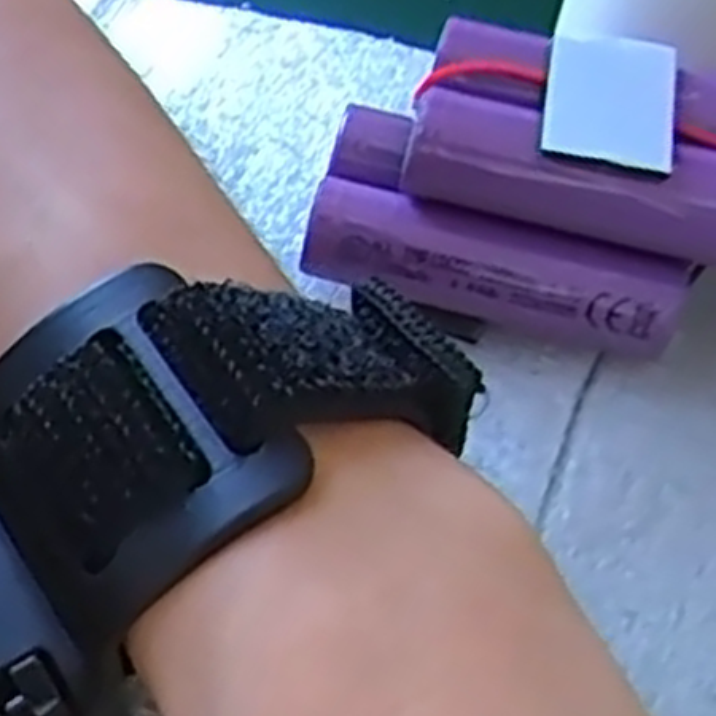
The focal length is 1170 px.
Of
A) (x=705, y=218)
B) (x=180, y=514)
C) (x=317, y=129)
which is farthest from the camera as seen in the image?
(x=317, y=129)

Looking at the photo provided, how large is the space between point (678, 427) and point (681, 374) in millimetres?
12

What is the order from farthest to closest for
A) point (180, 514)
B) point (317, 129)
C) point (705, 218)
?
point (317, 129) → point (705, 218) → point (180, 514)

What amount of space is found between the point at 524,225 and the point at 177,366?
0.319 feet

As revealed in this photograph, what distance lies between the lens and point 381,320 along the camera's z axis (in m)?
0.152

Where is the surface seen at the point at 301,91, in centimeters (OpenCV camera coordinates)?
(-1.3, -5.7, 25.5)

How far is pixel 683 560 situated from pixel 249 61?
0.138 metres

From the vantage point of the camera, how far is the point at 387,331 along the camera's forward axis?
0.493ft

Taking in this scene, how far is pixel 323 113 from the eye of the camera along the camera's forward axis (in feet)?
0.822

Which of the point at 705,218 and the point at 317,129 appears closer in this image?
the point at 705,218

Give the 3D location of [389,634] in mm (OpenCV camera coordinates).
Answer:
(3, 27, 116)

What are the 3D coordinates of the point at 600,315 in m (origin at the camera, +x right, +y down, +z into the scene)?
(0.041, -0.007, 0.209)

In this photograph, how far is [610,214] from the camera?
20.5cm

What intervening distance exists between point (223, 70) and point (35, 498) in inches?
5.97

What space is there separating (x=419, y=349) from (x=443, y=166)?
63mm

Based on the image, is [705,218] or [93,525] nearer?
[93,525]

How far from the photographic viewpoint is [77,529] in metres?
0.126

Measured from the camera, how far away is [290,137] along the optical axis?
9.73 inches

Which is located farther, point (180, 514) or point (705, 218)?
point (705, 218)

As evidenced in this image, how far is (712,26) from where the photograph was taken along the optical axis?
0.228 m

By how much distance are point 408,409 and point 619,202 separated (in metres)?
0.076

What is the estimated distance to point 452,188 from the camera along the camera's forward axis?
207 millimetres

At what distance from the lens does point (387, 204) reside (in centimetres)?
21.2
